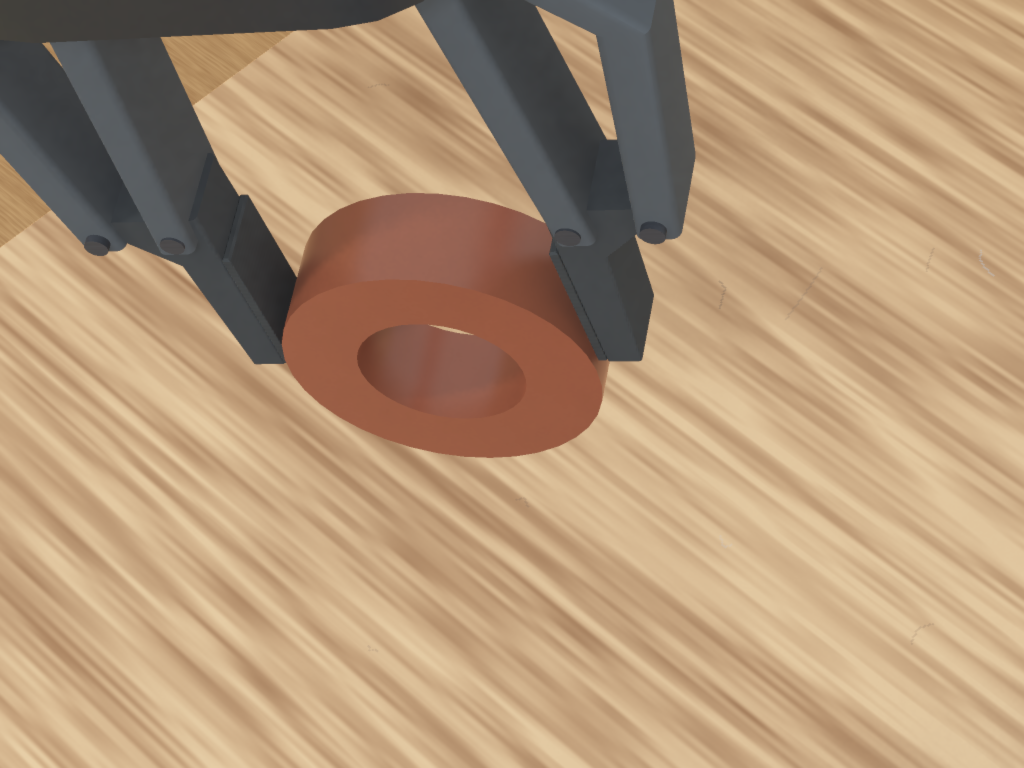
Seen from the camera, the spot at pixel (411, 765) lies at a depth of 77.9 cm.
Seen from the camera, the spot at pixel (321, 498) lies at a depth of 83.7 cm.
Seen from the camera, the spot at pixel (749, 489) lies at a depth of 82.1 cm.
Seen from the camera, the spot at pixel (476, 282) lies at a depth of 52.8 cm.
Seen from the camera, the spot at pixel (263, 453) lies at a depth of 84.9 cm.
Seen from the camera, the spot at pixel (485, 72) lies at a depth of 47.1 cm.
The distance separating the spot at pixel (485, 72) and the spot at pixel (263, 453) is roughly 39.0 cm.
